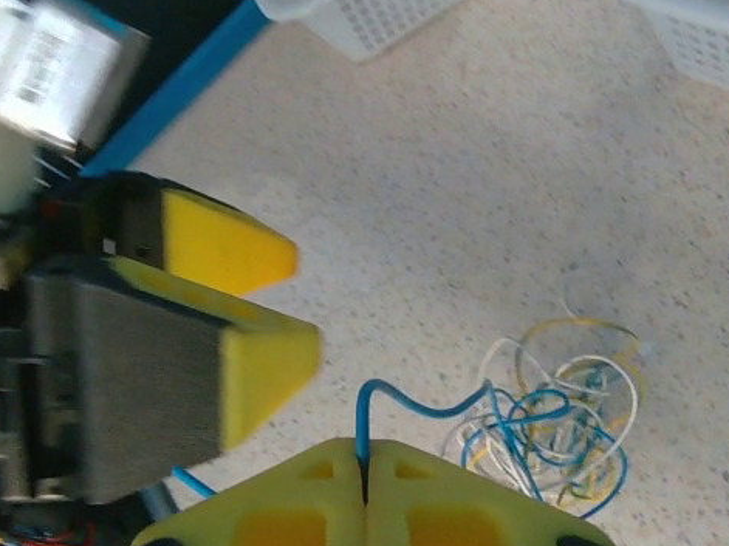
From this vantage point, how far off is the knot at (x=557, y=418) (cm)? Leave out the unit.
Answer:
34.2
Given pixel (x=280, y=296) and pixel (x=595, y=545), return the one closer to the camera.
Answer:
pixel (x=595, y=545)
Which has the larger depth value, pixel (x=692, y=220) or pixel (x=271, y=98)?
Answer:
pixel (x=271, y=98)
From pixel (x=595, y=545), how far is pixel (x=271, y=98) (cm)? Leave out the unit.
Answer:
53.0
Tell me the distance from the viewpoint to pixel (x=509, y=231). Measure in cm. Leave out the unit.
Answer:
39.9
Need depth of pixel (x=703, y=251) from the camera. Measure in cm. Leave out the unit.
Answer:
34.4
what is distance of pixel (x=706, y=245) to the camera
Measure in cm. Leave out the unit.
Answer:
34.5
